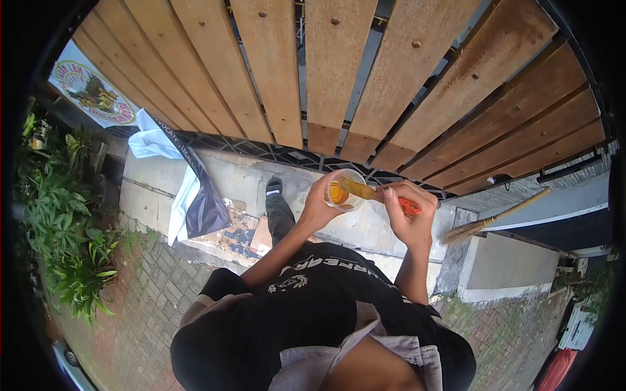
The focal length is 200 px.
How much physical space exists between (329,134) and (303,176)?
24.92 inches

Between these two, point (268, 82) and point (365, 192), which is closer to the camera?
point (365, 192)

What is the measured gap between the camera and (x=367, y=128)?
2.243 feet

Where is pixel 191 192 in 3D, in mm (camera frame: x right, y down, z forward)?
(-1010, -60, 1368)

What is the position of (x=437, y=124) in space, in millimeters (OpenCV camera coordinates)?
(381, -241, 524)

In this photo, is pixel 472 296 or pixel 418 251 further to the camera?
pixel 472 296

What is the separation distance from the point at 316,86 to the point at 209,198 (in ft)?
4.057

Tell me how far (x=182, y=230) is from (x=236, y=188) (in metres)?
0.626

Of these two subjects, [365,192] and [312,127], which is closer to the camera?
[365,192]

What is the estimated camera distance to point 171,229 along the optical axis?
134.0 cm

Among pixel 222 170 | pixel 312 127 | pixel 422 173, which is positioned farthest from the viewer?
pixel 222 170

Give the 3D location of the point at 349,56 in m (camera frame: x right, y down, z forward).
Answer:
(0.073, -0.335, 0.375)

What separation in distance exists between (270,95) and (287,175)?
0.826m

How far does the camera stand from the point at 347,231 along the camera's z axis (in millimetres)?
1420

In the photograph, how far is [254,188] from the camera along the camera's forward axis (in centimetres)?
139.8

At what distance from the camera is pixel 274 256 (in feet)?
1.272

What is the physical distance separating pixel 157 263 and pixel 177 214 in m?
0.636

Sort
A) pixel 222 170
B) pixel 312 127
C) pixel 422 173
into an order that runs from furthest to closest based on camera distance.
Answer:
pixel 222 170
pixel 422 173
pixel 312 127

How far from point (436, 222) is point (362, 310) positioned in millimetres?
1510

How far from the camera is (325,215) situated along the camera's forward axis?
420 mm

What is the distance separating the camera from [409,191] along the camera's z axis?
0.818 feet

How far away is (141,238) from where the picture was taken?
4.617 feet

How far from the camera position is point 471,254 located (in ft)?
4.740
